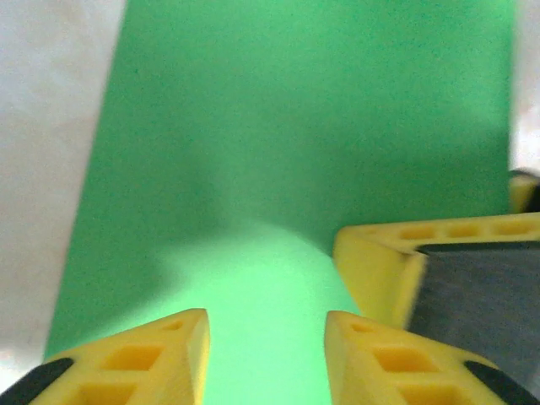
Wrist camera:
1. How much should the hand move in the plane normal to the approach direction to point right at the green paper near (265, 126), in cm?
0.1 centimeters left and 4.7 centimeters up
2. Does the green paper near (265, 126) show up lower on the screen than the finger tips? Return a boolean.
false
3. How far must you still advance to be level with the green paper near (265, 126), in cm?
roughly 4.3 centimeters
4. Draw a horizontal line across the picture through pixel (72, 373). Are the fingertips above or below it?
above
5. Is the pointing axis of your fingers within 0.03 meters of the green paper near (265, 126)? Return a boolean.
false
